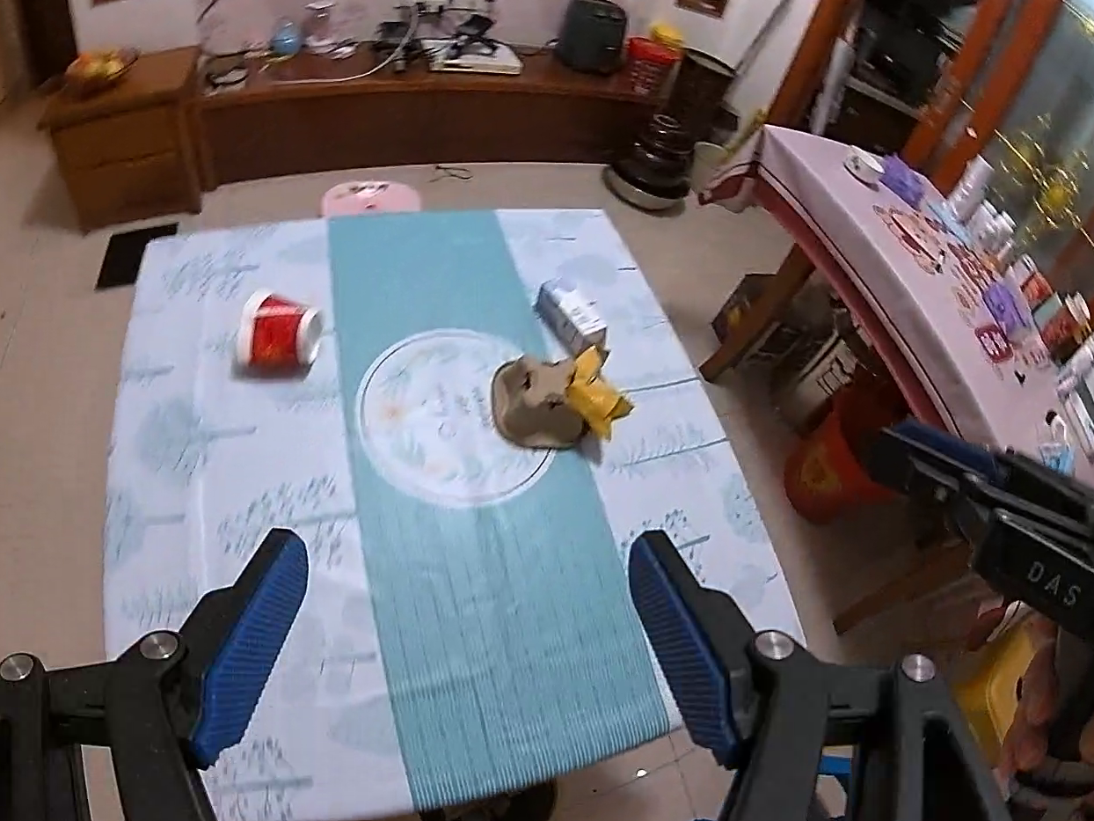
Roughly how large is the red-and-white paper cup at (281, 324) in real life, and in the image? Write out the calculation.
Real size ≈ 7.0 cm
Opposite edges: (273, 368), (287, 299)
Size in the image = √((287 − 273)² + (368 − 299)²) = 70 px
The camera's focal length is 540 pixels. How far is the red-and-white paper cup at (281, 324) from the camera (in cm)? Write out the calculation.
Distance = focal length × real size ÷ size in the image = 540 × 7.0 ÷ 70 = 54.0 cm
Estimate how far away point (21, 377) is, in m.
1.135
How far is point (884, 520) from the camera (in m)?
1.300
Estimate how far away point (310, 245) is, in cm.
63.5
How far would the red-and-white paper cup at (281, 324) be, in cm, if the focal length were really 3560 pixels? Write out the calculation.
Distance = focal length × real size ÷ size in the image = 3560 × 7.0 ÷ 70 = 356.0 cm
